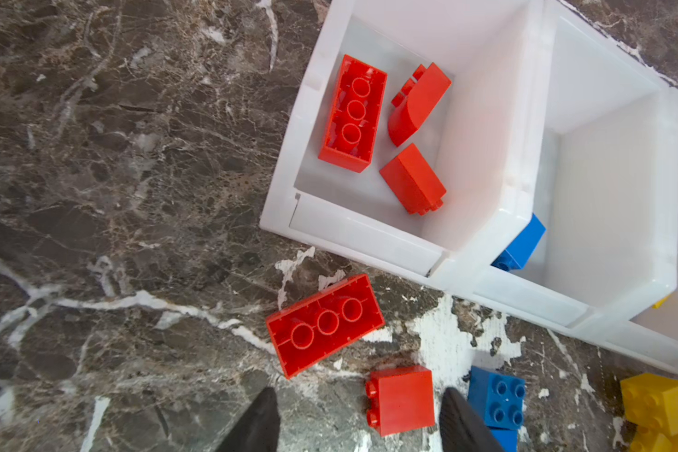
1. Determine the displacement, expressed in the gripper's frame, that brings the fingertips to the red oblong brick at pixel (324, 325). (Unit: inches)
Left: 0.7 inches, down: 1.7 inches, forward: 3.1 inches
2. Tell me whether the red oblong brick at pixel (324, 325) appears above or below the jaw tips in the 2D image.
Above
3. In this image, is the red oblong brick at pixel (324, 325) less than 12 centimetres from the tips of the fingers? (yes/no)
Yes
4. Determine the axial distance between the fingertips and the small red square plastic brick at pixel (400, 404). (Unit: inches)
2.6 inches
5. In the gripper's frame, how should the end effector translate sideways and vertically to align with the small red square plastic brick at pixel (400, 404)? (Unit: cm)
Right: 2.8 centimetres, down: 9.2 centimetres
